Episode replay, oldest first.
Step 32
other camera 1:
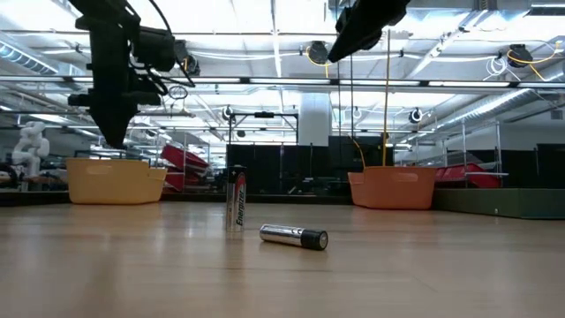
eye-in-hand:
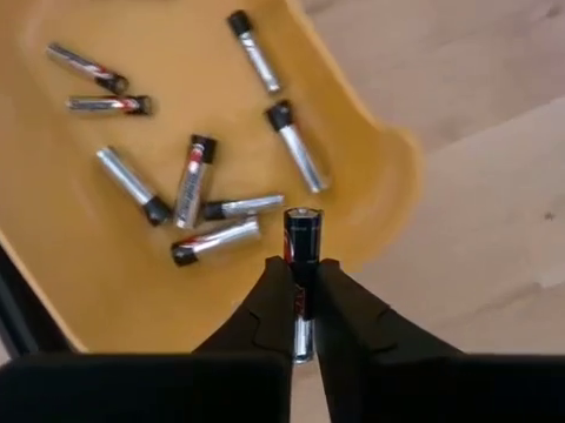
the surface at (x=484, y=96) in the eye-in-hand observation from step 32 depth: 19.1 centimetres
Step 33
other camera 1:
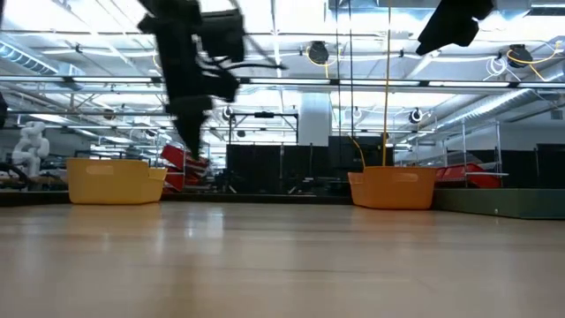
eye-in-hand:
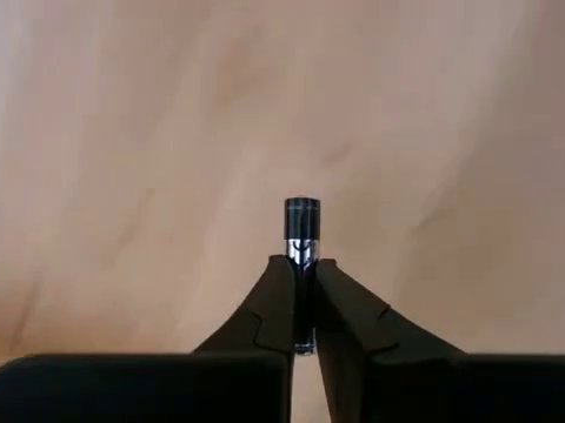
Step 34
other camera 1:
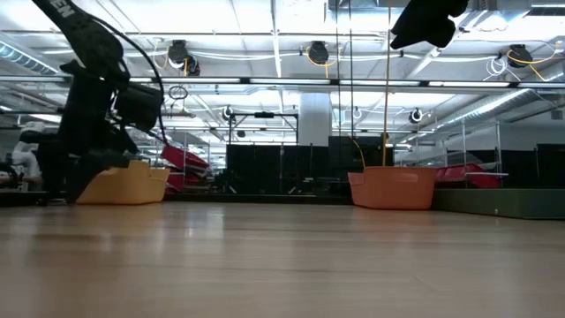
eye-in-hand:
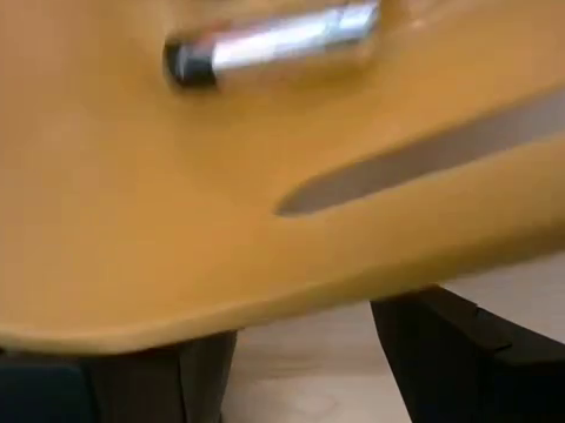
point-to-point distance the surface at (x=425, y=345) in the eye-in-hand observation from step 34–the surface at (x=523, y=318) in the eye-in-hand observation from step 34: 4.7 centimetres
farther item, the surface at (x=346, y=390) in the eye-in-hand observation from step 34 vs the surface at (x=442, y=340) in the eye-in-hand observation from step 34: the surface at (x=346, y=390) in the eye-in-hand observation from step 34
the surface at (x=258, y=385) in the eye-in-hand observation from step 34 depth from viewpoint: 13.3 centimetres
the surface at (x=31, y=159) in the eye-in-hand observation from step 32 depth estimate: 16.8 centimetres
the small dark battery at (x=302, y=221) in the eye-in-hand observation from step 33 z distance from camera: 9.7 centimetres
